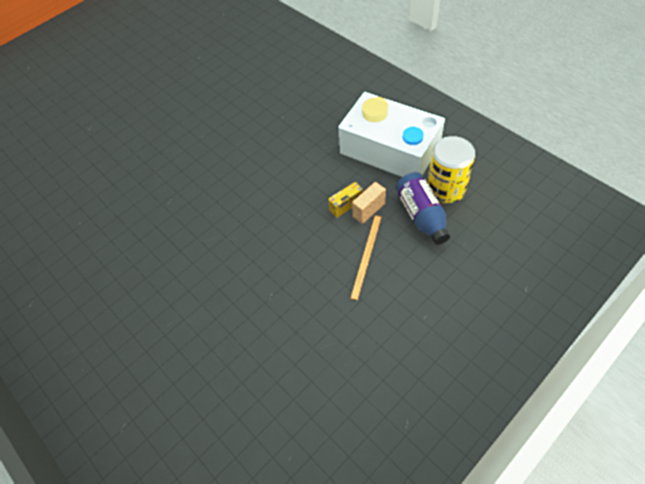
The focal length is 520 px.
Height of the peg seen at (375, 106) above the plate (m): 0.02
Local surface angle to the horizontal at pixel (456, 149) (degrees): 0
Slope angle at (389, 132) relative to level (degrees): 0
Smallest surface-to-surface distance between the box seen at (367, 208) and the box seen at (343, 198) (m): 0.01
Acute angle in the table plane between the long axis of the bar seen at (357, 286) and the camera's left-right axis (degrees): 73
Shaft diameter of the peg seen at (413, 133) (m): 0.04
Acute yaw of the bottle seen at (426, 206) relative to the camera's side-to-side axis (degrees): 70
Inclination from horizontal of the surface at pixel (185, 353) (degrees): 0
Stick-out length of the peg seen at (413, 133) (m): 0.01
